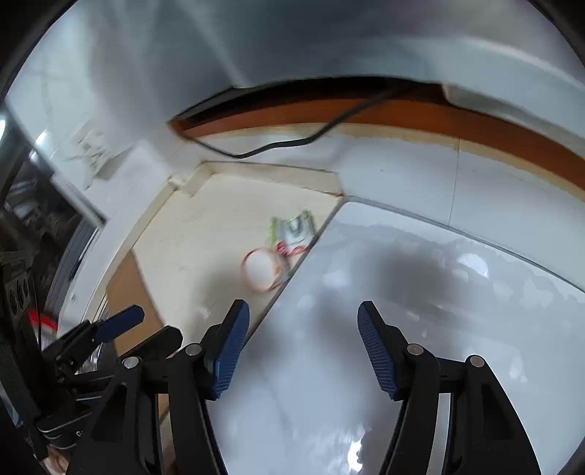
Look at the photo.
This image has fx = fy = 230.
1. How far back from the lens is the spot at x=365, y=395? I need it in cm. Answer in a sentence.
From where the picture was taken, the spot at x=365, y=395 is about 18.0 cm away.
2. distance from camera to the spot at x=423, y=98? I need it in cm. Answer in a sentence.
Looking through the camera, the spot at x=423, y=98 is about 12.8 cm away.
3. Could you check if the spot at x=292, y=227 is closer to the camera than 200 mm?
No
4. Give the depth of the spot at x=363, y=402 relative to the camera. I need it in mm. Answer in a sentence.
Measured from the camera, the spot at x=363, y=402 is 177 mm away.
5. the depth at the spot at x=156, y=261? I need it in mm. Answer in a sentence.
The camera sees the spot at x=156, y=261 at a depth of 448 mm.
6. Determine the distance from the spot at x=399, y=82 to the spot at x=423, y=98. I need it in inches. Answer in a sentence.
The distance separating the spot at x=399, y=82 and the spot at x=423, y=98 is roughly 1.0 in.
